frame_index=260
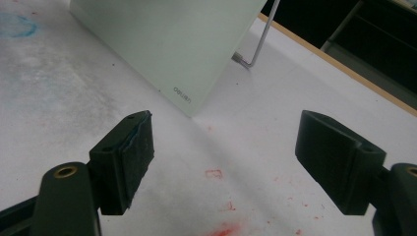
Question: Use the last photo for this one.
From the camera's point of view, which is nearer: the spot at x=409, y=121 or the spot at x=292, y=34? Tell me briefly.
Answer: The spot at x=409, y=121, it seems.

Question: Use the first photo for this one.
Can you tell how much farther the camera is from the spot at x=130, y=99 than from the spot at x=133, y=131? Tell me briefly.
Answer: Approximately 0.116 m.

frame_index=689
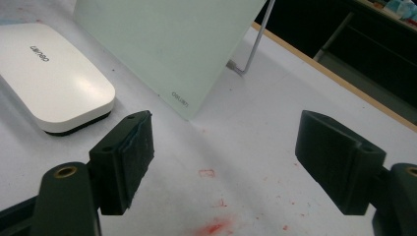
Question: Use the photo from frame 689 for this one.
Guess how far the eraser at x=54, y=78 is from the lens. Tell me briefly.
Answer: Looks like 0.162 m.

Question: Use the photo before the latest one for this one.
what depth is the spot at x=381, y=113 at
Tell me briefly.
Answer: Close to 0.330 m.

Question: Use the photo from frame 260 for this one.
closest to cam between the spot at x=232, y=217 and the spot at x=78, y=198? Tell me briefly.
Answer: Pretty sure it's the spot at x=78, y=198.

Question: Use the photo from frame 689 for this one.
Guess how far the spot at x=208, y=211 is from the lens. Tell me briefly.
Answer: Close to 0.160 m.

